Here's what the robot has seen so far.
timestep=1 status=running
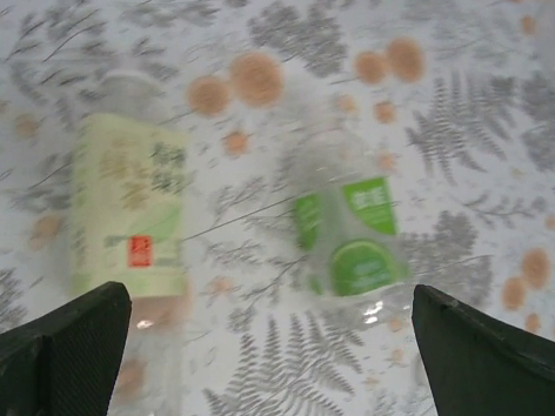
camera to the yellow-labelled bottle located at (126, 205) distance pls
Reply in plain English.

The yellow-labelled bottle located at (126, 205) sits about 9.5 inches away.

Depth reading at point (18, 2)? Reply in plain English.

Approximately 11.3 inches.

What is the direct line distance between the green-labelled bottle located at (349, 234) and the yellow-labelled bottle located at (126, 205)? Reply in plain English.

Close to 5.6 inches.

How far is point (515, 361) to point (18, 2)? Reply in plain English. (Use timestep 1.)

Just about 12.9 inches.

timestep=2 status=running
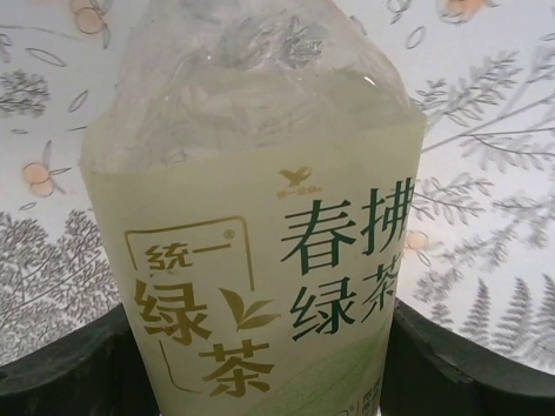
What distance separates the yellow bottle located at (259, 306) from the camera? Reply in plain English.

It's about 3.2 inches away.

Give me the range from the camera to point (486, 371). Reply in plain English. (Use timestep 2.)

Its depth is about 3.0 inches.

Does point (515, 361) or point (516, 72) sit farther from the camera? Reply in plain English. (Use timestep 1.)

Point (516, 72) is more distant.

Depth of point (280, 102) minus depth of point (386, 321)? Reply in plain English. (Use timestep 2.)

-0.8 inches.

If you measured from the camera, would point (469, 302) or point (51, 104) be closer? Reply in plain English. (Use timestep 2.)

It looks like point (51, 104) is nearer.

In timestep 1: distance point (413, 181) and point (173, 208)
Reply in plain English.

It comes to 8.8 inches.

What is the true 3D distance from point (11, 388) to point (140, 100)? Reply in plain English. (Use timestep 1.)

It's about 10.0 inches.

